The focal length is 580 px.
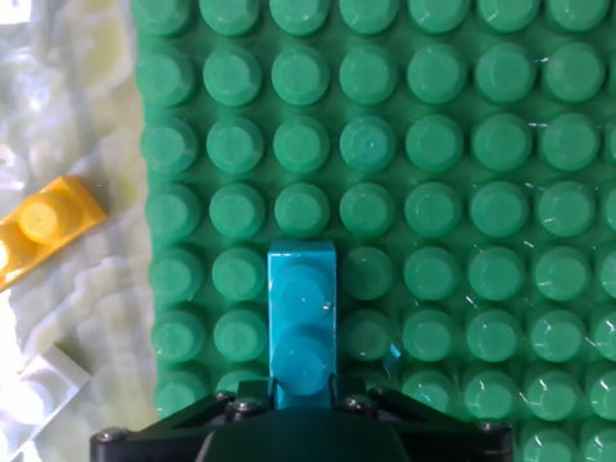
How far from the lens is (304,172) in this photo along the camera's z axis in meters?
0.27

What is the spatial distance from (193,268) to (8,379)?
0.530 feet

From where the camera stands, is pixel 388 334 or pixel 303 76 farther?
pixel 388 334

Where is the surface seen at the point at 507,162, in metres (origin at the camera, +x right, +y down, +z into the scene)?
(0.093, -0.032, 0.271)

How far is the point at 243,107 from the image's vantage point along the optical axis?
27.4cm

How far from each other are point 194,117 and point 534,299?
7.45 inches

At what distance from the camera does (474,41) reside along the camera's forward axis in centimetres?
26.8

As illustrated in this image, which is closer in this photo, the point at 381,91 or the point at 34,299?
the point at 381,91

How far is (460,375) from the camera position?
11.59 inches

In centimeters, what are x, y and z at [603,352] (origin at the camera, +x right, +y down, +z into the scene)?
(14.6, 6.0, 28.7)

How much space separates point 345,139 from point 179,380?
14.4 cm

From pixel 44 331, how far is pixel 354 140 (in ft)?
0.73

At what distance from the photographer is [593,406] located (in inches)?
11.54

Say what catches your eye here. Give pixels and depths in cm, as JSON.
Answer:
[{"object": "green baseplate", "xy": [513, 193], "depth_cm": 27.4}, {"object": "teal brick", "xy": [302, 315], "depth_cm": 22.8}, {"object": "white brick", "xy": [19, 404], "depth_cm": 32.1}]

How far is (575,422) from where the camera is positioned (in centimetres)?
29.7

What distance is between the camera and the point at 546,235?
0.927 ft

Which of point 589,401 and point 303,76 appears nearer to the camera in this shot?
point 303,76

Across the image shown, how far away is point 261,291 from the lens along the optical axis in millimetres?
285
